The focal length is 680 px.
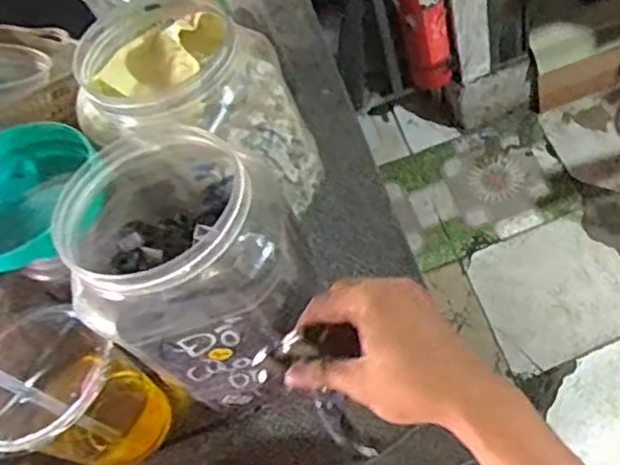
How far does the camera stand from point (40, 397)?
56.8cm

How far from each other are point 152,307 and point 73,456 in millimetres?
192

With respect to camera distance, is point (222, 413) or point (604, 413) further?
point (604, 413)

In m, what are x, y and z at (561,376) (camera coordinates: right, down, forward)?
(0.623, 0.358, 1.609)

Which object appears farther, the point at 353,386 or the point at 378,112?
the point at 378,112

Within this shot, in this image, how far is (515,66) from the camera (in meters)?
1.979

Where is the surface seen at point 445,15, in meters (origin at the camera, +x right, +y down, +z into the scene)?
(0.366, -0.582, 1.792)

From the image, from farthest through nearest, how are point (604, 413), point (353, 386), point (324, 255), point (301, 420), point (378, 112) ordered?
point (378, 112) → point (604, 413) → point (324, 255) → point (301, 420) → point (353, 386)

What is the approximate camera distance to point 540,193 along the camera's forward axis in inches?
76.38

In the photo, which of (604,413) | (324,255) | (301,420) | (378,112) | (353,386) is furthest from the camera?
(378,112)

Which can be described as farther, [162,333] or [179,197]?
[179,197]

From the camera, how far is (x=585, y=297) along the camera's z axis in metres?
1.702

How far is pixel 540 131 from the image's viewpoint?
2.039 meters

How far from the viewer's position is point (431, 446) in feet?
1.903

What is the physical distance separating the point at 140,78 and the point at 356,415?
0.360 m

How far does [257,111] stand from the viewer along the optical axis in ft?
2.124

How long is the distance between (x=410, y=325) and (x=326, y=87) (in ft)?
1.689

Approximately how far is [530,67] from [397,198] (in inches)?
22.47

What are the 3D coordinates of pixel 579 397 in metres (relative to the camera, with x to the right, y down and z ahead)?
(0.653, 0.402, 1.566)

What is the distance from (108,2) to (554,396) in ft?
4.291

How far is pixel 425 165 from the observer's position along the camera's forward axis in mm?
2085

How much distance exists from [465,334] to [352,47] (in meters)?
0.858

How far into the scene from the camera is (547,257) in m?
1.797
